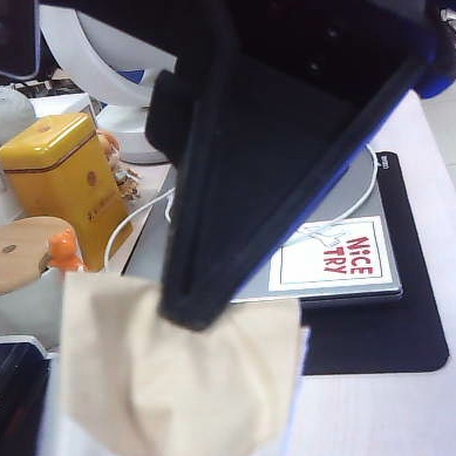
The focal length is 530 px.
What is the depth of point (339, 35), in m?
0.12
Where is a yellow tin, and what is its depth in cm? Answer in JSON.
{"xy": [55, 168], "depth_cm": 46.4}
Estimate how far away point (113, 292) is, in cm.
10.3
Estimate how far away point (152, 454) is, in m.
0.09
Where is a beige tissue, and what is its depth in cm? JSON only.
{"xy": [183, 402], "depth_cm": 9.5}
